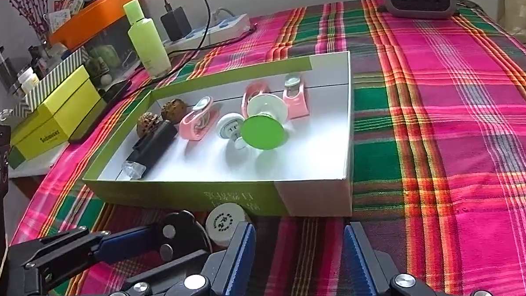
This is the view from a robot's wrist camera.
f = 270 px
The green bottle or the green disc: which is wider in real life?
1. the green bottle 2. the green disc
-> 1
Getting the green bottle to the green disc means moving it which way on screen, right or left?
1. right 2. left
-> 1
As the camera sees it, how much left or right, up or down, and forward or back does the green disc at (260, 131) need to travel to get to the power strip at (234, 27)?
1. left: 89 mm, up: 227 mm, forward: 245 mm 2. left: 89 mm, down: 227 mm, forward: 245 mm 3. right: 89 mm, up: 227 mm, forward: 245 mm 4. right: 89 mm, down: 227 mm, forward: 245 mm
-> 1
In camera-relative terms, what left/right, up/down and forward/back movement carries the green bottle at (144, 34) to the position of the round white cap at (222, 223)?
1. right: 218 mm, up: 255 mm, back: 219 mm 2. left: 218 mm, down: 255 mm, back: 219 mm 3. left: 218 mm, up: 255 mm, back: 219 mm 4. right: 218 mm, down: 255 mm, back: 219 mm
-> 4
